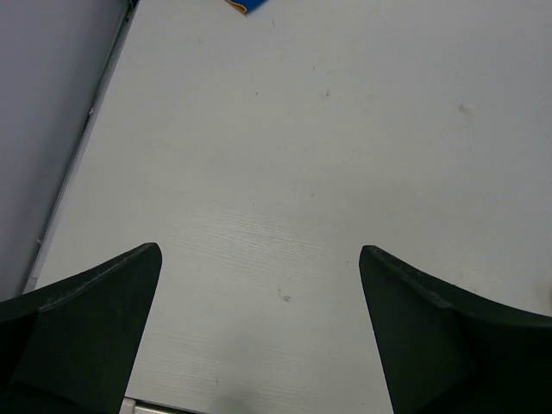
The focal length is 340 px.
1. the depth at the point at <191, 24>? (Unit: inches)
Approximately 18.2 in
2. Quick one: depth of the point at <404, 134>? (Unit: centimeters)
Approximately 44.0 cm
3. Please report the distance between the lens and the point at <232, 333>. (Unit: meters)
Approximately 0.378 m
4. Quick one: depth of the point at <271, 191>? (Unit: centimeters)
Approximately 41.5 cm
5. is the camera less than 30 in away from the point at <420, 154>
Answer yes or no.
Yes
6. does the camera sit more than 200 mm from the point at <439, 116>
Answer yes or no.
Yes
